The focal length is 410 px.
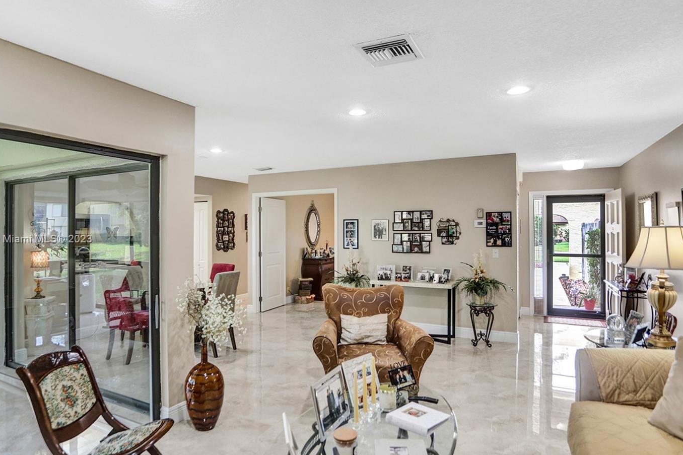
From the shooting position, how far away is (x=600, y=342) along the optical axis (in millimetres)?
3326

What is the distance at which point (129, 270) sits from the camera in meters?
3.01

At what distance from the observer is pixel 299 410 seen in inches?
129

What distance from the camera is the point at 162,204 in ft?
10.0

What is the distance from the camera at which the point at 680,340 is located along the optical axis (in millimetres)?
2185

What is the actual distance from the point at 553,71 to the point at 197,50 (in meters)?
2.19

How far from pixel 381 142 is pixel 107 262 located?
3072 mm

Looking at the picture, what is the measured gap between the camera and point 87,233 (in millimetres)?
2768

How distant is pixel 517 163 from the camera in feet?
18.6

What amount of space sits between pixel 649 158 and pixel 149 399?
5860mm

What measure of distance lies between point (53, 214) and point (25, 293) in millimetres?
508

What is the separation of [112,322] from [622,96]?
4.16 meters

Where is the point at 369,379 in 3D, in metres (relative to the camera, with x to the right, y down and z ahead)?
(0.17, 0.90, 2.40)

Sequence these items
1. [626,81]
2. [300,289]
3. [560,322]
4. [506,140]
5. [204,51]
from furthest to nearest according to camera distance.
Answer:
[300,289] > [560,322] > [506,140] > [626,81] > [204,51]

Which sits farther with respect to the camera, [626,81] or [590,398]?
[626,81]

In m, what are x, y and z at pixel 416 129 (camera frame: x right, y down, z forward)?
(0.75, -0.98, 4.13)

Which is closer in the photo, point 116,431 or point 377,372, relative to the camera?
point 116,431

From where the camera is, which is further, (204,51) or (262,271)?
(262,271)

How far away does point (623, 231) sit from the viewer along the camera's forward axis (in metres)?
5.83

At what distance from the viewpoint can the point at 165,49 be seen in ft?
7.50

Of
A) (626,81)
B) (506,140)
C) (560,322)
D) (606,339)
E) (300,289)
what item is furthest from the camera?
(300,289)

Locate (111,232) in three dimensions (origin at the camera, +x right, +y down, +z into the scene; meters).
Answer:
(-1.67, 0.03, 2.92)

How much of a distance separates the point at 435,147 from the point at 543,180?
297 cm
